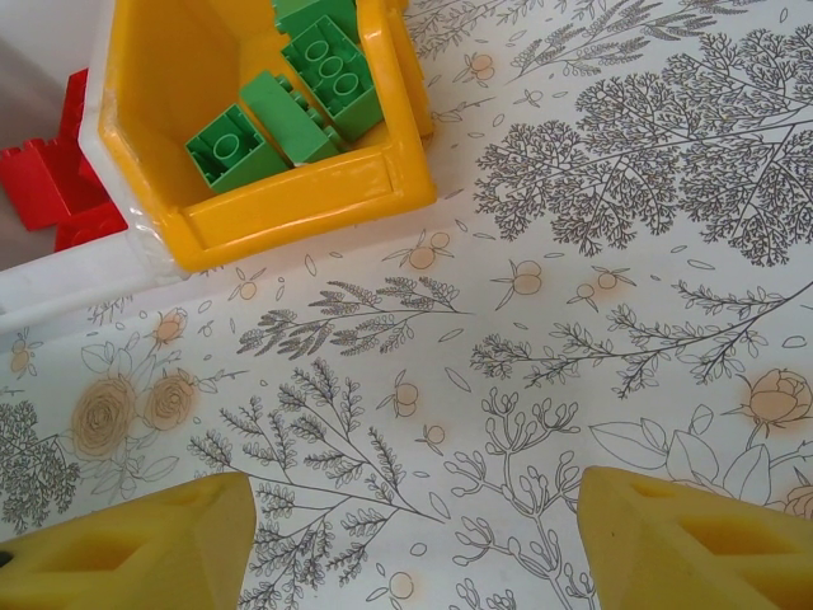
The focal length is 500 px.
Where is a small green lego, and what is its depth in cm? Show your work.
Pixel: (323, 56)
Endpoints: (305, 30), (374, 125)
Size in the image = √((374 − 305)² + (125 − 30)²) = 117 px
True size ≈ 5.9 cm
Depth = focal length × true size ÷ size in the image = 500 × 5.9 ÷ 117 = 25.2 cm
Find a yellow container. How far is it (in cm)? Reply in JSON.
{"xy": [182, 57], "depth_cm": 23.5}
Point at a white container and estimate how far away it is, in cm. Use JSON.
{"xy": [46, 34], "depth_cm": 28.7}
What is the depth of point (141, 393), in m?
0.245
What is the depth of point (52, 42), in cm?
29.1
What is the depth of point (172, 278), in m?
0.226
